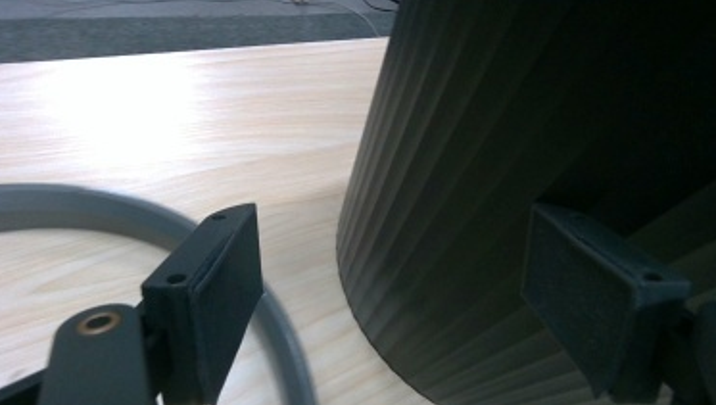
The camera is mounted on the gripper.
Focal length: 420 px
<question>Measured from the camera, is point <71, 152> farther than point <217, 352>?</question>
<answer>yep</answer>
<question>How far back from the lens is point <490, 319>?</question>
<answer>approx. 13.9 cm</answer>
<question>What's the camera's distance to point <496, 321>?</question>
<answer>approx. 13.7 cm</answer>
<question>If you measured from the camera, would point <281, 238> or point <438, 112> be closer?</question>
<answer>point <438, 112></answer>
